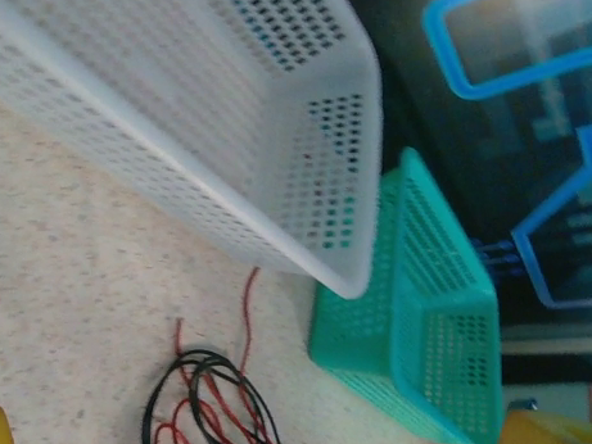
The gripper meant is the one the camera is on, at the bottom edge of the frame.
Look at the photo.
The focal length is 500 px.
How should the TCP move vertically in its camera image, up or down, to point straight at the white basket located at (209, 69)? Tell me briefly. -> Up in the wrist-cam view.
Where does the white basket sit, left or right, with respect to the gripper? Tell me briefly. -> That's left.
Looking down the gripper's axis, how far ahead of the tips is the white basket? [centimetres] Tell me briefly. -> Something like 38.8 cm.
